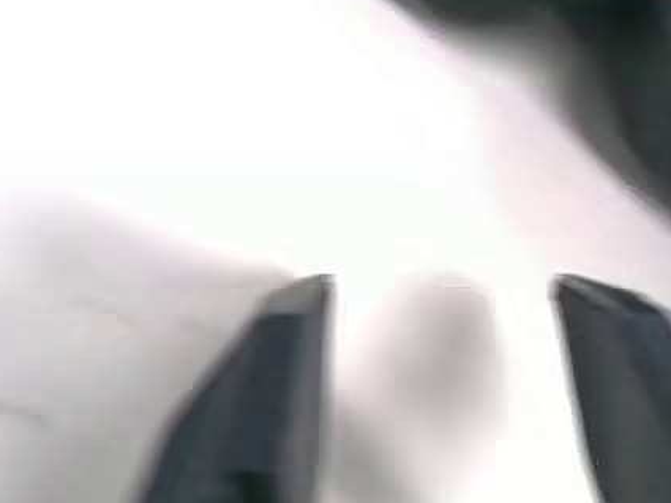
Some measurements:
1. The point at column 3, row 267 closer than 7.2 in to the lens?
yes
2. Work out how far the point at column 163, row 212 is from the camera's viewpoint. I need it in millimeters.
approx. 110 mm
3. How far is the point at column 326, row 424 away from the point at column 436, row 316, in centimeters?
approx. 2.7 cm
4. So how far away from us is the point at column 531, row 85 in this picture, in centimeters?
approx. 13.1 cm
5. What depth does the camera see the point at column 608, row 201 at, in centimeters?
approx. 12.5 cm
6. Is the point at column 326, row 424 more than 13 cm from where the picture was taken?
no
